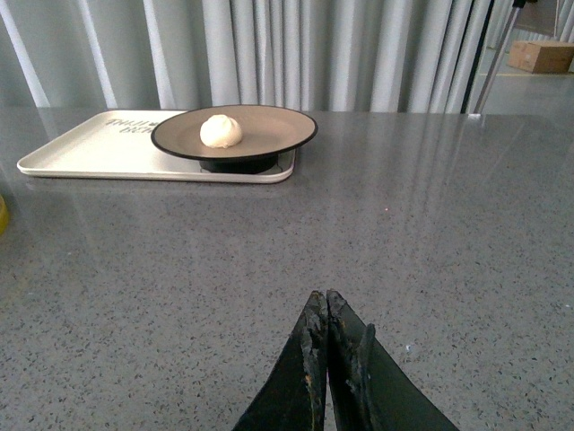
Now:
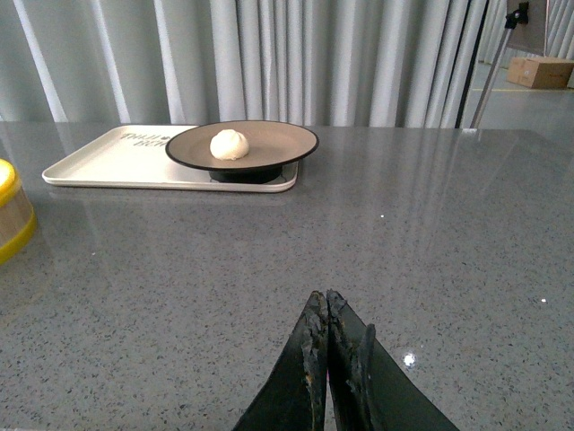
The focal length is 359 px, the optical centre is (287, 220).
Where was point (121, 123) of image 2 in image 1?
[107, 108]
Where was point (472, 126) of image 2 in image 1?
[475, 111]
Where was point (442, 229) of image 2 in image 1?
[452, 224]
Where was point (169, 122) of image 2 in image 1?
[159, 107]
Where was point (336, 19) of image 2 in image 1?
out of view
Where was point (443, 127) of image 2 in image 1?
[448, 112]
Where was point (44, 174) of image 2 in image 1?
[19, 164]
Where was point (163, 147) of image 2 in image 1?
[149, 135]
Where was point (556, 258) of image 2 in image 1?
out of view
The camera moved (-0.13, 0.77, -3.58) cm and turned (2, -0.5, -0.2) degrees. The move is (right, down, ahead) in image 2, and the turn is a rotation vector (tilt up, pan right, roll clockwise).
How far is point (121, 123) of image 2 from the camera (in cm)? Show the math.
In image 1: (107, 108)
Lens distortion: small
Corrected for the turn = (107, 108) rotated by (-2, 0.5, 0.2) degrees = (113, 121)
Shift in x = 113 − 121 = -8 px, too small to triangulate
Estimated depth ≈ 80.7 cm
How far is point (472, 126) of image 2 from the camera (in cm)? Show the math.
In image 1: (475, 111)
Lens distortion: small
Corrected for the turn = (475, 111) rotated by (-2, 0.5, 0.2) degrees = (477, 125)
Shift in x = 477 − 472 = 5 px, too small to triangulate
Estimated depth ≈ 78.7 cm
